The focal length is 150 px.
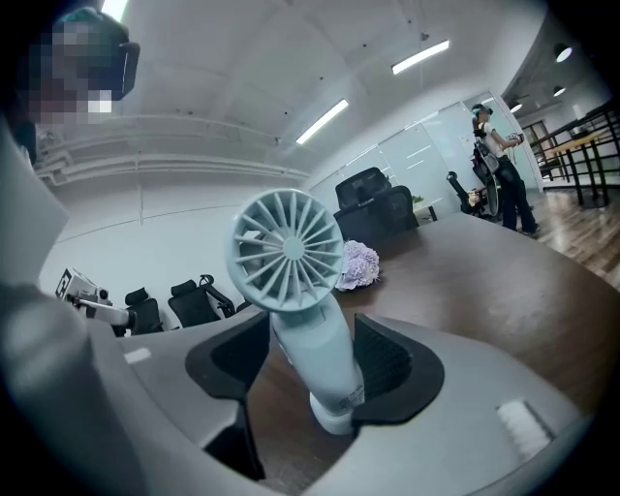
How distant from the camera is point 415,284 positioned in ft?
0.78

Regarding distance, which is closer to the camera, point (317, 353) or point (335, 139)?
point (317, 353)

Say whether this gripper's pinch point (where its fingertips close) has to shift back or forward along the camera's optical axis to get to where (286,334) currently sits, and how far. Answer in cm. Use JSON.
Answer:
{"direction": "back", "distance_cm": 1.9}

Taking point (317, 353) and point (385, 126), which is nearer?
point (317, 353)

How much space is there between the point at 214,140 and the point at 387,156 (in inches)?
147.70

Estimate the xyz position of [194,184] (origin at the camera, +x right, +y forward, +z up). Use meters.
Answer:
(-2.085, 2.130, 1.023)

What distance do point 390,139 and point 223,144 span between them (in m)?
3.70

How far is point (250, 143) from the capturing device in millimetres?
2663

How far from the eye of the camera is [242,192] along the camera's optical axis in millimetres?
2852

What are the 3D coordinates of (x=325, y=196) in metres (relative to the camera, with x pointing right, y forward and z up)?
(0.389, 3.923, 1.251)

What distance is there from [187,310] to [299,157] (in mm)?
4424

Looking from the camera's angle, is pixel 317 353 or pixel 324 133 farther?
pixel 324 133

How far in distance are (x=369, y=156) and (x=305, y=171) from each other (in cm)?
187.2

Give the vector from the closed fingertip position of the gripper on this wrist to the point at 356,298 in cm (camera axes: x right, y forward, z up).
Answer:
(10.3, 18.6, -6.8)

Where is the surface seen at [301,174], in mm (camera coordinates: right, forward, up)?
(-246, 3796, 1821)

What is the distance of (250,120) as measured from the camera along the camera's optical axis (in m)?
2.46

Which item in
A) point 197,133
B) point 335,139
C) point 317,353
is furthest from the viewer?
point 335,139

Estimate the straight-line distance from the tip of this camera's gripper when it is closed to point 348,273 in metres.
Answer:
0.23

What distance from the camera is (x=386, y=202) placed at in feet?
2.54

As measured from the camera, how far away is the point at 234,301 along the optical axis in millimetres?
2098

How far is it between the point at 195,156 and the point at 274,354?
2701 millimetres

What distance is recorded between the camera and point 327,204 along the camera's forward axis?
12.903ft

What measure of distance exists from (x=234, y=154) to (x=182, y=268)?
102.59 inches

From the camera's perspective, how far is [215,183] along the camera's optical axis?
245.3 centimetres

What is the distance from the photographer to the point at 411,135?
2334 mm

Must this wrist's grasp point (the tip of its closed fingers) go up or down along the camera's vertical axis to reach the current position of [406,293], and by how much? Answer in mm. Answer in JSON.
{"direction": "down", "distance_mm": 39}

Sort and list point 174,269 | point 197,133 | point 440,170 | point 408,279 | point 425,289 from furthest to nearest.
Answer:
point 440,170 > point 197,133 > point 174,269 > point 408,279 > point 425,289
